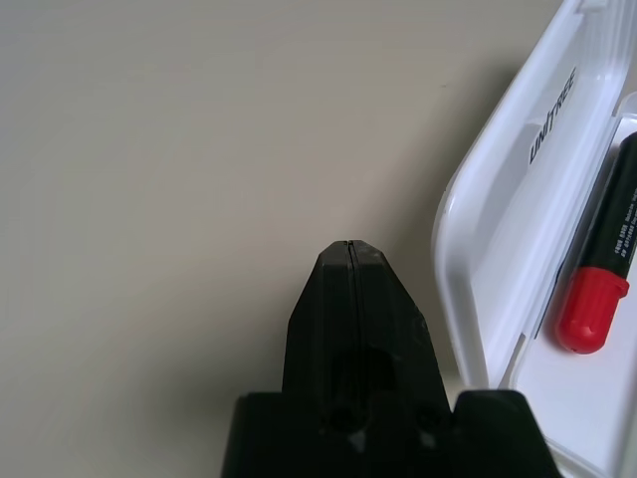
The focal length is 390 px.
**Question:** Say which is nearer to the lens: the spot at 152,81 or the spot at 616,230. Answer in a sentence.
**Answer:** The spot at 616,230 is nearer the lens.

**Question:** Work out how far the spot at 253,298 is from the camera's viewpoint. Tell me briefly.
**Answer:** Roughly 6.1 in from the viewpoint.

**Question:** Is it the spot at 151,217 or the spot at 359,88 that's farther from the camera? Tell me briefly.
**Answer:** Probably the spot at 359,88.

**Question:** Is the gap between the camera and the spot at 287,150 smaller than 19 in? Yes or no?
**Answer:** Yes.

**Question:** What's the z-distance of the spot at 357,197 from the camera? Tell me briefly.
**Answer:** Looks like 7.2 in.

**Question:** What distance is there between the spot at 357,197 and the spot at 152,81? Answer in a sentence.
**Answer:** It's about 5.2 in.

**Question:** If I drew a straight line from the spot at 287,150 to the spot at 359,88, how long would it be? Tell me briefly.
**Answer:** approx 2.4 in

